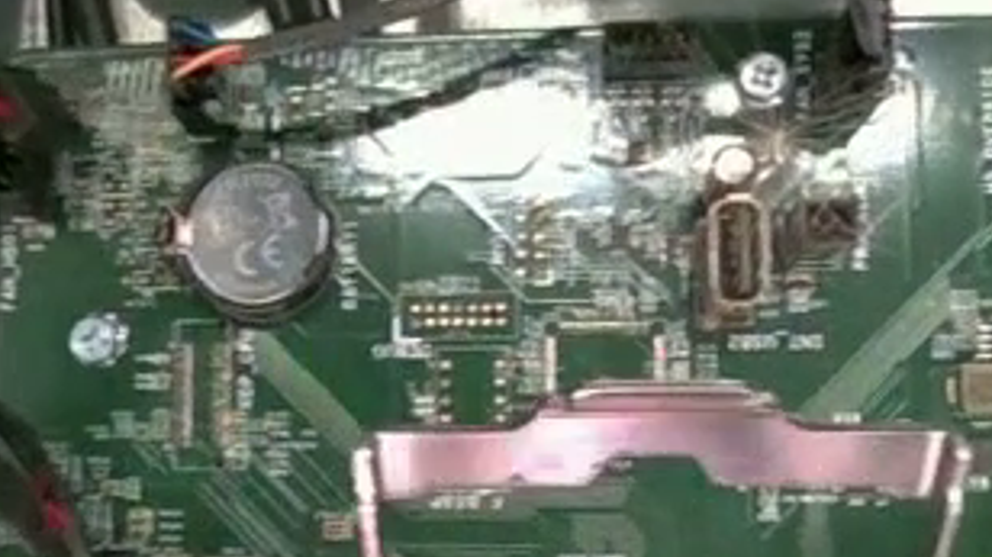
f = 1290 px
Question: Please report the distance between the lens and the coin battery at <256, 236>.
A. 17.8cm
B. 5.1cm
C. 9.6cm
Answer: A.

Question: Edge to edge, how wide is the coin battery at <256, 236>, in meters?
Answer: 0.023m

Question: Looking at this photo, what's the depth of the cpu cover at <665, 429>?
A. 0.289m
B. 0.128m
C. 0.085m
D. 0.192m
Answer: B.

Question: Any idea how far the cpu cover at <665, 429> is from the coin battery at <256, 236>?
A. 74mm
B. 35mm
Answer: A.

